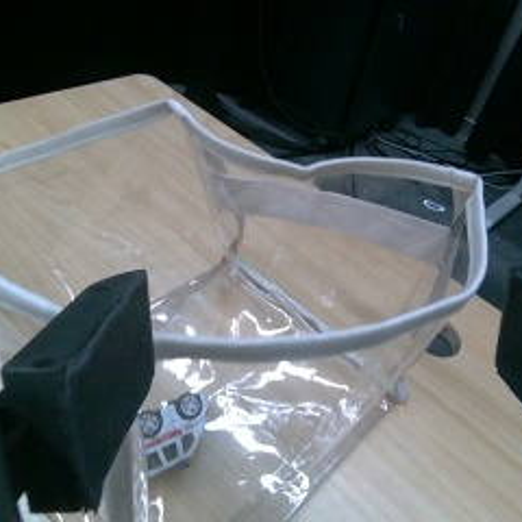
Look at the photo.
Would the car go between two walls 2.1 inches apart?

Yes

